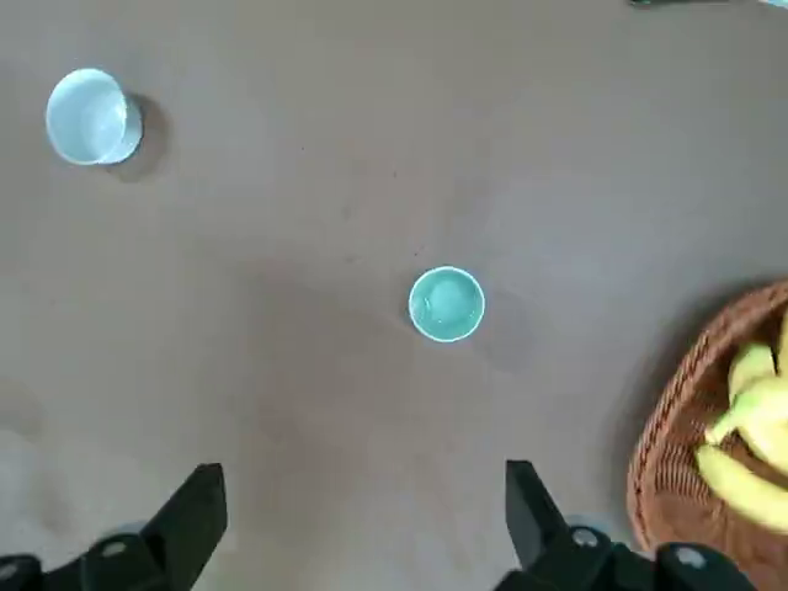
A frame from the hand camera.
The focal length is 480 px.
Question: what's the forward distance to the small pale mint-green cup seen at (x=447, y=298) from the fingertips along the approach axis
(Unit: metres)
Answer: The small pale mint-green cup seen at (x=447, y=298): 0.413 m.

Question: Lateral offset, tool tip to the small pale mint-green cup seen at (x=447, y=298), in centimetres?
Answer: It comes to 6.8 cm right.

